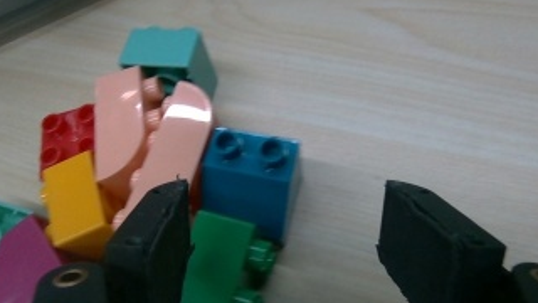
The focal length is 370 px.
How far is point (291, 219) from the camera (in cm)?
14.6
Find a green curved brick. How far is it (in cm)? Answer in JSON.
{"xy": [210, 290], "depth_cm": 11.3}
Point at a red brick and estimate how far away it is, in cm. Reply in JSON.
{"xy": [68, 135], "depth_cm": 15.4}
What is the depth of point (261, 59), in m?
0.179
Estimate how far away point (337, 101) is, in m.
0.163
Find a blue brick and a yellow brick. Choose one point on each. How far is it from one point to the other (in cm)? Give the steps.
Blue brick: at (251, 182), depth: about 12.3 cm
Yellow brick: at (74, 202), depth: about 12.8 cm
Gap in the image plane: about 6.2 cm
Depth gap = 12.8 - 12.3 = 0.5 cm
Total distance = sqrt(gap in the image plane^2 + depth gap^2) = sqrt(6.2^2 + 0.5^2) = 6.2 cm
